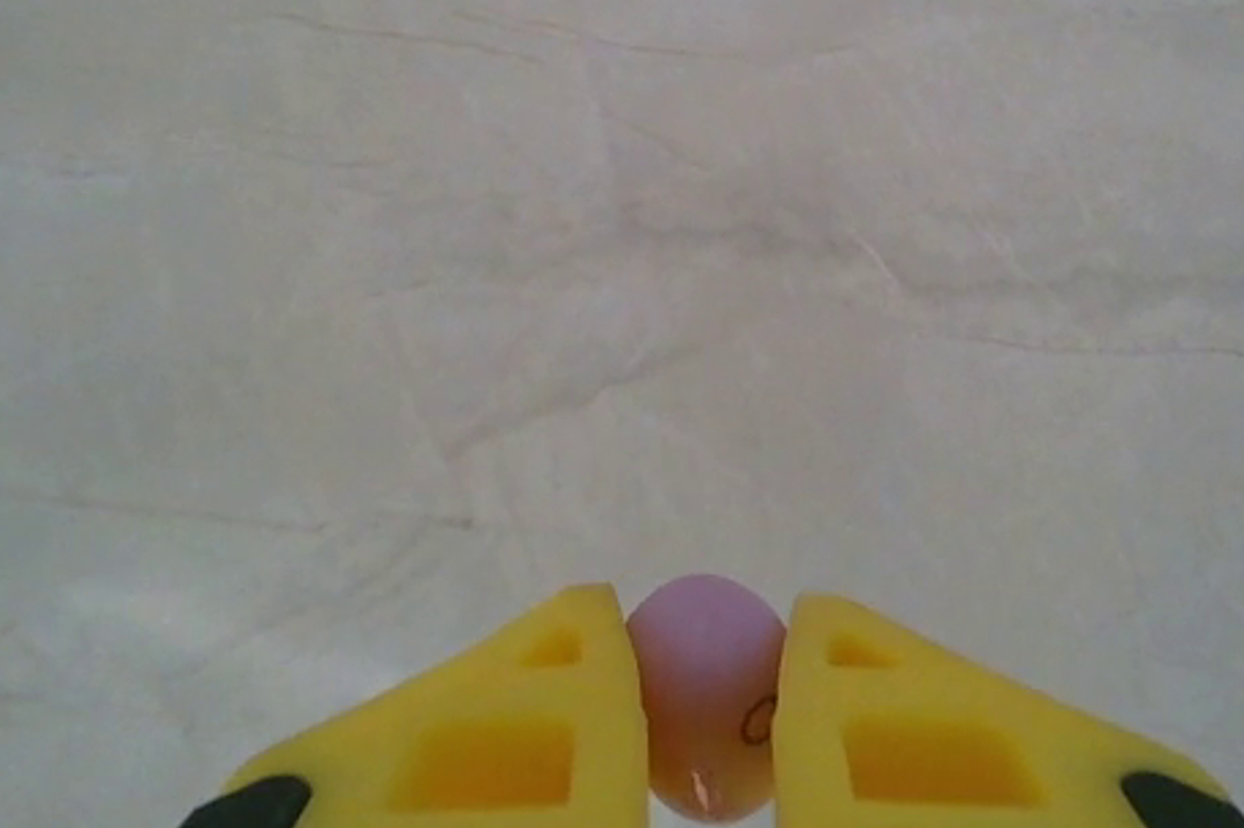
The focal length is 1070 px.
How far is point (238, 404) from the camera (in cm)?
25.6
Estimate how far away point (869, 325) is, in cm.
24.3
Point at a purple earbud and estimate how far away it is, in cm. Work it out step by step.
Position in the image: (706, 663)
Edges: (707, 576), (707, 821)
Span in the image = 821 − 576 = 245 px
Real span ≈ 1.9 cm
Distance from the camera = focal length × real span / span in the image = 1070 × 1.9 / 245 = 8.3 cm
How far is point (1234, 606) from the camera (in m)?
0.24
